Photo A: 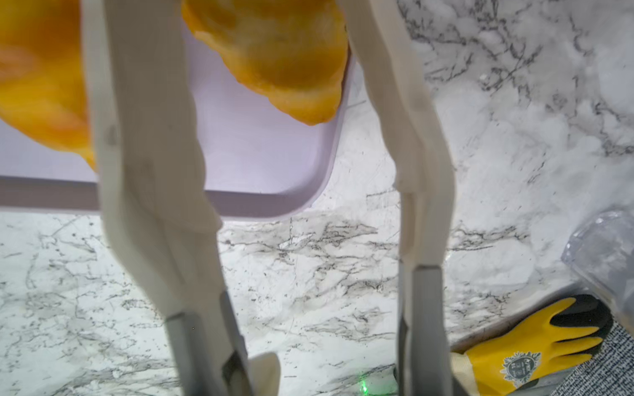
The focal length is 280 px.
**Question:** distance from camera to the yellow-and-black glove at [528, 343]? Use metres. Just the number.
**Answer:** 0.274

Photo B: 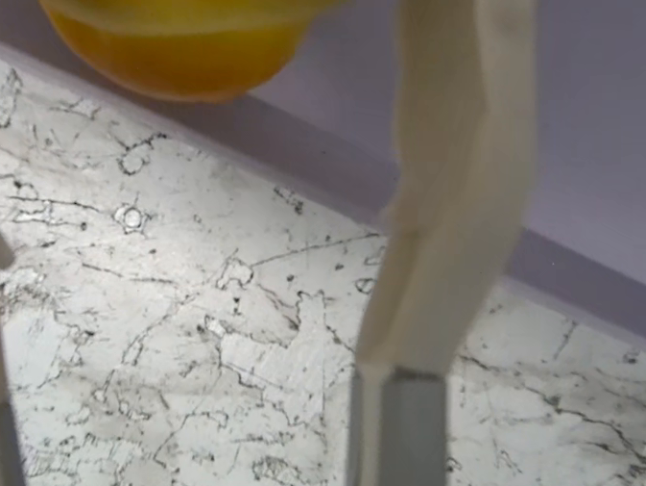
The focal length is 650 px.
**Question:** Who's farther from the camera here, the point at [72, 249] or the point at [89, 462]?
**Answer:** point at [89, 462]

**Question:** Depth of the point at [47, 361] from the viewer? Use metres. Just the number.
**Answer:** 0.151

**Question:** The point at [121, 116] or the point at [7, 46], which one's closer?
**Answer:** point at [7, 46]

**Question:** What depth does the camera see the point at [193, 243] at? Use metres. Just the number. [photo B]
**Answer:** 0.144

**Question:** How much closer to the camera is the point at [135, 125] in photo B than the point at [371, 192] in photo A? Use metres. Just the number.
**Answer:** 0.050

